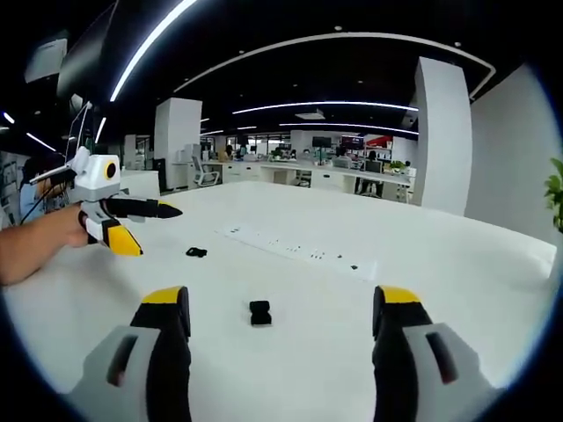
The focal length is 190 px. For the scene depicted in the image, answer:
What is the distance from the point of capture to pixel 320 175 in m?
2.123

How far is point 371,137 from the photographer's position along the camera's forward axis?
4499 mm

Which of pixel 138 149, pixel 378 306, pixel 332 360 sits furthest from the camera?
pixel 138 149

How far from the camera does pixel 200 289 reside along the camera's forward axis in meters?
0.185

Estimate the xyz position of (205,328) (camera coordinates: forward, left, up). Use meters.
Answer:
(0.134, 0.068, -0.110)

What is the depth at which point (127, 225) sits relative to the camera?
1.097ft

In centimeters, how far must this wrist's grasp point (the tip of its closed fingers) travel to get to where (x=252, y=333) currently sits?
6.6

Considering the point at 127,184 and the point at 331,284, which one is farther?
the point at 127,184

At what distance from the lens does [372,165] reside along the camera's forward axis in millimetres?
3519

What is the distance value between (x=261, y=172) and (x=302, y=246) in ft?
8.071

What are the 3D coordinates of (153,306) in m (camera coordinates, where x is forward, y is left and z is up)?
(0.068, 0.064, -0.050)

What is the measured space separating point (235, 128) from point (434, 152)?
186.37 inches

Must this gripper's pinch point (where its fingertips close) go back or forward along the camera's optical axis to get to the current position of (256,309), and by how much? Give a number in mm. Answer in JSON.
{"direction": "forward", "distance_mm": 30}

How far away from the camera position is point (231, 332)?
0.439ft

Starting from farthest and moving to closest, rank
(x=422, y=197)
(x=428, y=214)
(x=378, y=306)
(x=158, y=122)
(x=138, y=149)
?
(x=138, y=149) → (x=158, y=122) → (x=422, y=197) → (x=428, y=214) → (x=378, y=306)

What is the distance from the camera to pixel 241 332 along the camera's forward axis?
135 millimetres

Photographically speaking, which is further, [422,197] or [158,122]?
[158,122]

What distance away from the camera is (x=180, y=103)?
12.312 feet

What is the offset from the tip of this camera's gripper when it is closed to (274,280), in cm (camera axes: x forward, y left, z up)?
(8.7, 1.8, -3.2)

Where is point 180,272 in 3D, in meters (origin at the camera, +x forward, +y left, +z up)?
(0.210, 0.132, -0.086)

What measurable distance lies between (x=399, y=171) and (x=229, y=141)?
4.631m

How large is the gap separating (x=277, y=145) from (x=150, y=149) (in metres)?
3.820

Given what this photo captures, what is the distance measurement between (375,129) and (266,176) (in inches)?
147.08

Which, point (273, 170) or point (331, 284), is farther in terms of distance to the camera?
point (273, 170)

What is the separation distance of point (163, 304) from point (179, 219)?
37.2 cm

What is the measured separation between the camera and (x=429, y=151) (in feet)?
5.188

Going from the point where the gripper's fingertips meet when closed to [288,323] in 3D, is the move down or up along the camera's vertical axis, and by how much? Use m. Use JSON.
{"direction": "down", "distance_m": 0.053}
